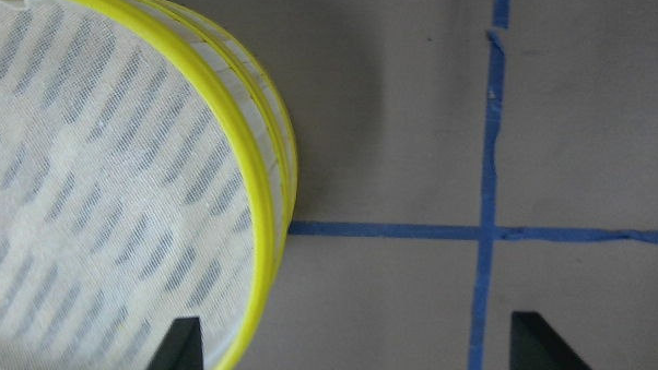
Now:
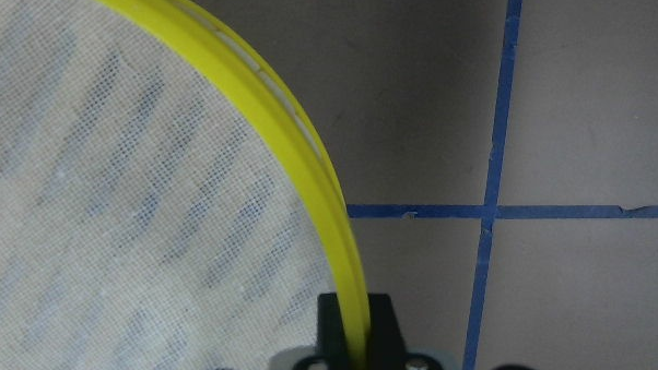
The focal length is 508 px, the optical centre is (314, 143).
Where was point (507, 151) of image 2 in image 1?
out of view
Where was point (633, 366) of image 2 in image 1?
out of view
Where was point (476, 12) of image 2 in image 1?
out of view
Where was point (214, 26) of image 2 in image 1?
moved
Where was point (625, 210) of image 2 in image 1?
out of view
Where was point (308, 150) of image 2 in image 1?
moved
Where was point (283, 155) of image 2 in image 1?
moved
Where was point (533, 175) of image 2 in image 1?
out of view
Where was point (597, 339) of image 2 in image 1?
out of view
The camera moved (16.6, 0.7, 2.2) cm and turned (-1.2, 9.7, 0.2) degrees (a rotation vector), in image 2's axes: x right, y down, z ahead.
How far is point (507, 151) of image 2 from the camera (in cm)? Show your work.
In image 1: out of view, so can't triangulate
Depth ~ 35.7 cm
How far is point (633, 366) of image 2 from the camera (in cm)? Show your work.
In image 1: out of view, so can't triangulate
Depth ~ 41.3 cm
